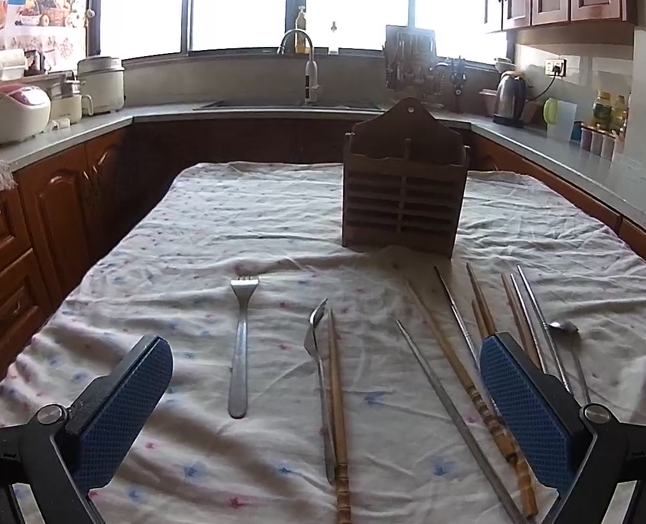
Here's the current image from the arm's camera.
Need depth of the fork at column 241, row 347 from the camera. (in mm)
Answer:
296 mm
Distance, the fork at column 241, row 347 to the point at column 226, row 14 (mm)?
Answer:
2167 mm
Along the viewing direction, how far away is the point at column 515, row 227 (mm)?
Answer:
534 mm
